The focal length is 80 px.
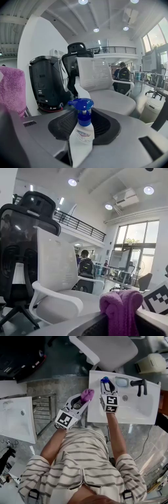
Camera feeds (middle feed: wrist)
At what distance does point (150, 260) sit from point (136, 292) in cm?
473.8

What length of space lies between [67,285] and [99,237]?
636.2cm

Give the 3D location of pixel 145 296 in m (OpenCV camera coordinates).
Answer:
(0.106, 0.080, 0.103)

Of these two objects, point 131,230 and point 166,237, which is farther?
point 131,230

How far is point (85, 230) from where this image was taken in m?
6.324

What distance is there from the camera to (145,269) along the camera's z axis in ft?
11.364

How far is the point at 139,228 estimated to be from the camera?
14.845ft

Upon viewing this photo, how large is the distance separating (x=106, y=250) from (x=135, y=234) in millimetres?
2536

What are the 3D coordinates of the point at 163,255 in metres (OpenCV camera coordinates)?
(3.628, -0.015, 2.632)

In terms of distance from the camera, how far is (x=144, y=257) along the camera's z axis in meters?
3.755

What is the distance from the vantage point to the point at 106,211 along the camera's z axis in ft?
21.631

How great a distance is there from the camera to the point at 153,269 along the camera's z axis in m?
2.910

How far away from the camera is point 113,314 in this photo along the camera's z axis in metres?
0.064

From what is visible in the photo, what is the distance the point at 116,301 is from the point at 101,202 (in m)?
7.243

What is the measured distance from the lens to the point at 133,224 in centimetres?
502.0

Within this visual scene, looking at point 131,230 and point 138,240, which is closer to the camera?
point 138,240

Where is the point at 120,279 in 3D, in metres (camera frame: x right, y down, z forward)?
(0.865, 0.677, 1.788)

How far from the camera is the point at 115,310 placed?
6.4cm

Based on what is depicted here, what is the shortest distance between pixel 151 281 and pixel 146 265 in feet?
3.313

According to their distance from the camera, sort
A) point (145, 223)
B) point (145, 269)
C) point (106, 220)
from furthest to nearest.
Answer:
1. point (106, 220)
2. point (145, 223)
3. point (145, 269)

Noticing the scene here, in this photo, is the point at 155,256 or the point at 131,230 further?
the point at 131,230

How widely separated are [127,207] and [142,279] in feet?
18.858

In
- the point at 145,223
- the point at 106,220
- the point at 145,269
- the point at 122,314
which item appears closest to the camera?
the point at 122,314
